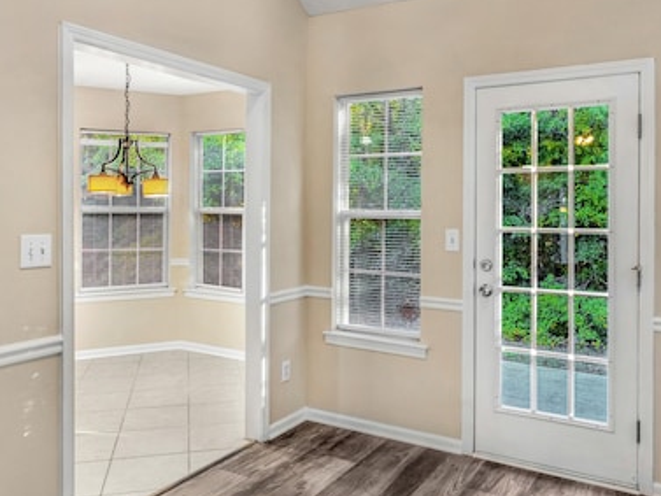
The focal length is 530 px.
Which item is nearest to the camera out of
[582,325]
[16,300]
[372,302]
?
[16,300]

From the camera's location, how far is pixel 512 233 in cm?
281

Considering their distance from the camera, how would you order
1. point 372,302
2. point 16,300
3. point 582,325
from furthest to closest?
point 372,302, point 582,325, point 16,300

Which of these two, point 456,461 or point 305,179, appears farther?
point 305,179

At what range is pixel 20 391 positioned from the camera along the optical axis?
88.4 inches

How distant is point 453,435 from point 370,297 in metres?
0.95

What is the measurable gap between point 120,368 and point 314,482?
280 cm

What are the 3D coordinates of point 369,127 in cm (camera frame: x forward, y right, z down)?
(335, 26, -78)

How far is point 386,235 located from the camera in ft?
10.9

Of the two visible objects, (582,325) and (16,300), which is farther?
(582,325)

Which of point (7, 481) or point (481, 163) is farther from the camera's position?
point (481, 163)

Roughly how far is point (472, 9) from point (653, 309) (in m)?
1.88

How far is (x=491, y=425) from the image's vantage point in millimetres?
2941

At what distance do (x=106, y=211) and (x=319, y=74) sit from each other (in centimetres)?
293

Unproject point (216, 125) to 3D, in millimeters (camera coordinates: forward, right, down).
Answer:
(5277, -1068, -1202)

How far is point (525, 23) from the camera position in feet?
8.82

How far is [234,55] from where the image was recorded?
2.99 m

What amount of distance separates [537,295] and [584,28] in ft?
4.66

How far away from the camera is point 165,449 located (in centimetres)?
334

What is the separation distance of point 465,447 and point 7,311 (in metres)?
2.32

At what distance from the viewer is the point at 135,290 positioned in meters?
5.49

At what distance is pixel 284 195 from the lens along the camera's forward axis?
3.42 meters

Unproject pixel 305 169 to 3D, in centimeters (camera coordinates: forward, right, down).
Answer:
(357, -14, -53)
